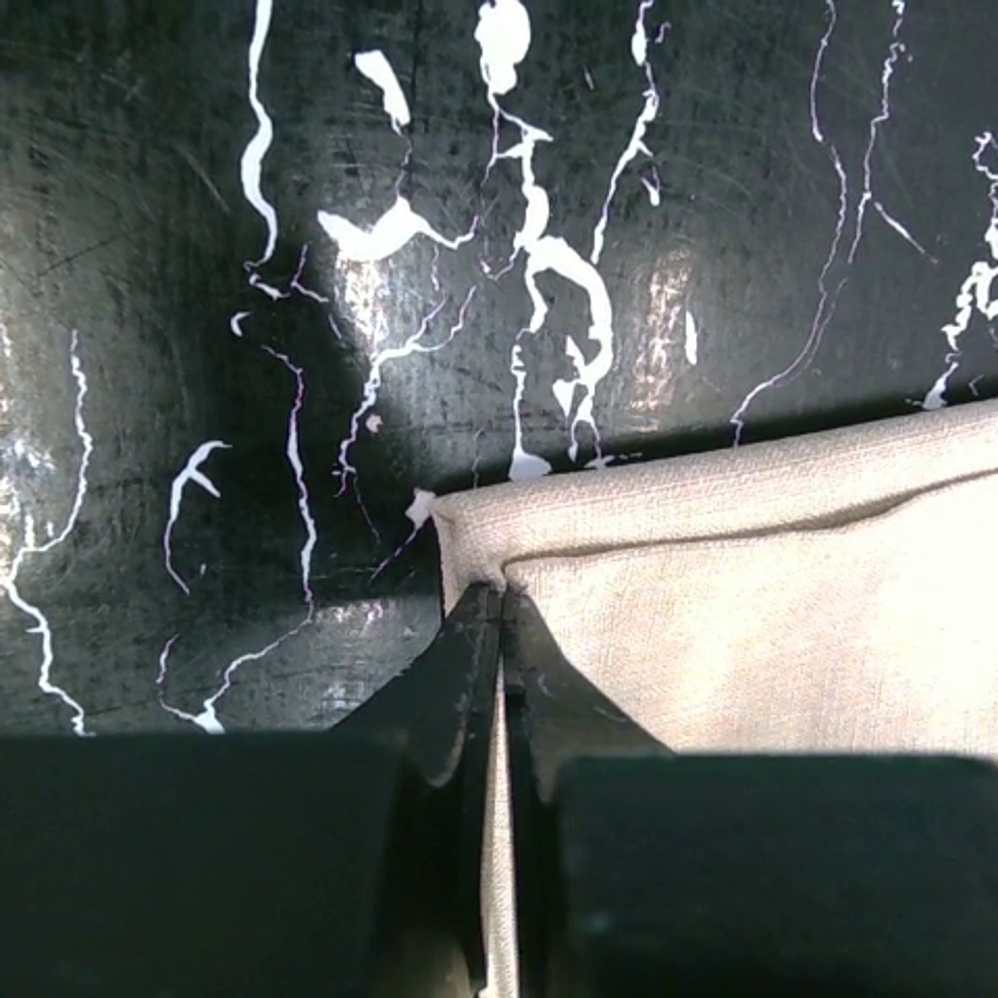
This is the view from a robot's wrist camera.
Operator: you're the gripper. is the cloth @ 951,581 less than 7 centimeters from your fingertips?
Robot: Nope.
